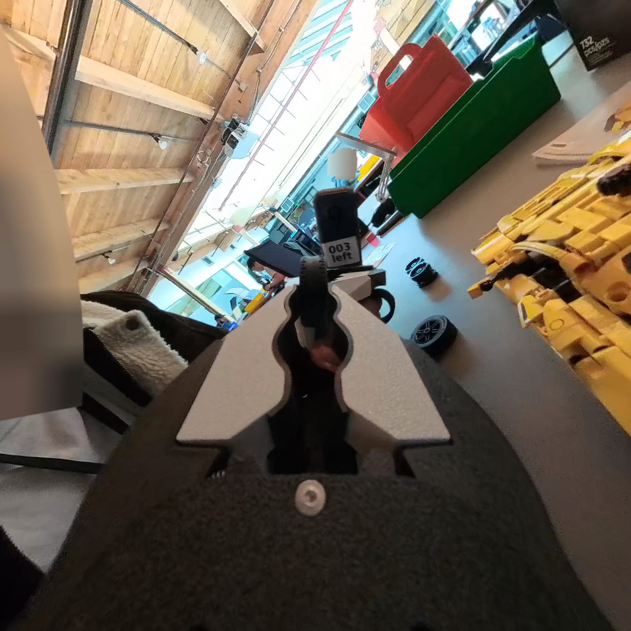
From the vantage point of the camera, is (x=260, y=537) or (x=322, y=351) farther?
(x=322, y=351)

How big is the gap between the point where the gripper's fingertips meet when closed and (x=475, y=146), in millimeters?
517

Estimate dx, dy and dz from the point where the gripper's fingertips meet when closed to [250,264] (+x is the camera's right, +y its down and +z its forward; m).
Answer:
(-1.069, -0.837, 4.232)

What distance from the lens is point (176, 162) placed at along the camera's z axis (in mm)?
4840

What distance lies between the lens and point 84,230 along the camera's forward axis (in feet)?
13.580

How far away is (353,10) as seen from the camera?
15.237 feet

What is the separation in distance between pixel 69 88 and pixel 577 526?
140.11 inches

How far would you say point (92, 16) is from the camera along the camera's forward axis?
2.335 meters

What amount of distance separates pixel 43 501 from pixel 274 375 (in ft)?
0.975

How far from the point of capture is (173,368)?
1.058 feet

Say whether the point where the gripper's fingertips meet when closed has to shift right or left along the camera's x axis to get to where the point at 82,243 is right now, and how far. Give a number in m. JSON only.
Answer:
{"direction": "left", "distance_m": 3.611}

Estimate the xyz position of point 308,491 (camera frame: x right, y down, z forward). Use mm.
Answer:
(-1, 35, 52)

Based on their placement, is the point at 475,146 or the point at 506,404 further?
the point at 475,146

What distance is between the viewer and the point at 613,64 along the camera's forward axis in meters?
0.361

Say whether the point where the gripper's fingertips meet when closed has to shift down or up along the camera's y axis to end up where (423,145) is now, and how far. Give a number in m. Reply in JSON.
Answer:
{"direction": "up", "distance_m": 0.404}

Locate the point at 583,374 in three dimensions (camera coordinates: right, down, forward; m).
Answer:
(0.113, 0.025, 0.111)

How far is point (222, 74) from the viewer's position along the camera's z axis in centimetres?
414.6

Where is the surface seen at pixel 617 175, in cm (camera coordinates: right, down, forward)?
(13.0, -6.0, 11.4)

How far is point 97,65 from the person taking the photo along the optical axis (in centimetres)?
255.4

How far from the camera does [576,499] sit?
116 mm

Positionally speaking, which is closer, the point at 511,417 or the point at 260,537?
the point at 260,537

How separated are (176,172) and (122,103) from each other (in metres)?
1.746

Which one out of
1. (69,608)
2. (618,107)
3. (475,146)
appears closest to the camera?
(69,608)

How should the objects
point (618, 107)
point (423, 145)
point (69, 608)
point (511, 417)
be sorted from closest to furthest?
1. point (69, 608)
2. point (511, 417)
3. point (618, 107)
4. point (423, 145)

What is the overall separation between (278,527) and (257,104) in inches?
228.29

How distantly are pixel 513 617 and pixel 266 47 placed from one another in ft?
19.297
